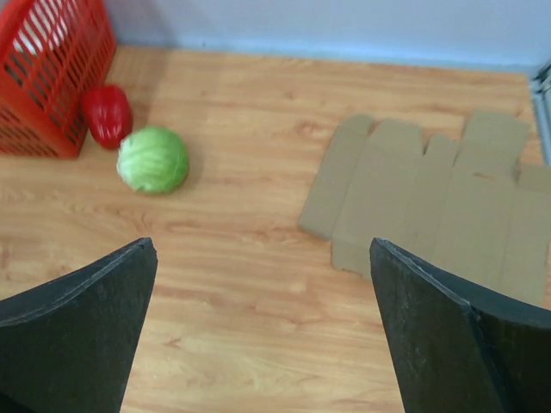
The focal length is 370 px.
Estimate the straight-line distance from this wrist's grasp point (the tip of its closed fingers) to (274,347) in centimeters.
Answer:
35.8

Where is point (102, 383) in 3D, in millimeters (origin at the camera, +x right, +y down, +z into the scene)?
(-49, 50, 101)

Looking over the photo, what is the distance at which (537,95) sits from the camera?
2.089 ft

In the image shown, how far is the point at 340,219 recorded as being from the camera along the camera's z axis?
536 millimetres

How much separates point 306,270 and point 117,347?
409 mm

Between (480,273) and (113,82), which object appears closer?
(480,273)

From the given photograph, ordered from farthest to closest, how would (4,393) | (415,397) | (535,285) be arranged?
1. (535,285)
2. (415,397)
3. (4,393)

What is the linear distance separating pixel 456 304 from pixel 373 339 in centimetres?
42.2

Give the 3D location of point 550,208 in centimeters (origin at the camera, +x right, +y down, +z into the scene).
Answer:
(39.5, 0.3, 53.8)

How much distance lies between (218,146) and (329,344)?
1.102 ft

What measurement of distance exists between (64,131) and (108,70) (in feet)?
0.60

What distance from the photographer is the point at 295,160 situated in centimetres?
57.7

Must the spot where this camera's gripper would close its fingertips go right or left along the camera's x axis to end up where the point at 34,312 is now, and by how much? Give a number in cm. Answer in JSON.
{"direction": "left", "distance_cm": 4.0}

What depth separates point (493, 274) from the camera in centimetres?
50.3

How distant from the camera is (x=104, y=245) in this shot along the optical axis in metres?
0.52

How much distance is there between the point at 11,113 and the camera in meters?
0.44

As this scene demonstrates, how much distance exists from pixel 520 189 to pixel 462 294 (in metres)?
0.56

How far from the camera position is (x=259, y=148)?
23.10 inches

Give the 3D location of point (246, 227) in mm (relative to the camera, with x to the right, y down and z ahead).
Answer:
(-42, 30, 533)

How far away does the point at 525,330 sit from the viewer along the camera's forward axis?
0.06m

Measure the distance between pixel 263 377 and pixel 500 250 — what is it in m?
0.36

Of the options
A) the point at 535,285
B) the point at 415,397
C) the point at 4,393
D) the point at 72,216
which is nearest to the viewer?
the point at 4,393

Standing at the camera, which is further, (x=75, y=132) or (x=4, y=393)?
(x=75, y=132)

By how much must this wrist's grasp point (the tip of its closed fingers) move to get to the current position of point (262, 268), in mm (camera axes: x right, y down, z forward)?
(-8, 68, 361)

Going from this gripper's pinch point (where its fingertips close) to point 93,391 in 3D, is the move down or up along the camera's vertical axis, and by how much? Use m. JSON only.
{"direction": "down", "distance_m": 0.032}

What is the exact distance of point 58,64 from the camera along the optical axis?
0.49 metres

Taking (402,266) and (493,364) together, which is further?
(402,266)
